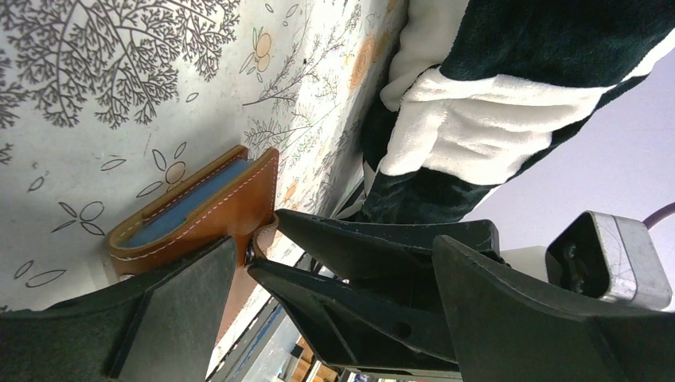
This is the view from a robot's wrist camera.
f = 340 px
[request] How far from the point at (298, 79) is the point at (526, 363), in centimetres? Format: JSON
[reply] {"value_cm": 15.8}
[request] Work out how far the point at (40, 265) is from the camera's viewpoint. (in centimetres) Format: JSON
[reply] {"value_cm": 9.0}
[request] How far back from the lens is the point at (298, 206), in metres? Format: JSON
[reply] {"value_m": 0.297}
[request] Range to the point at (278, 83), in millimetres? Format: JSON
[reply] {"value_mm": 164}
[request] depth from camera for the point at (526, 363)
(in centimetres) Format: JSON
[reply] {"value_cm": 7.5}
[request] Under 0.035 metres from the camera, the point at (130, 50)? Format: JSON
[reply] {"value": false}
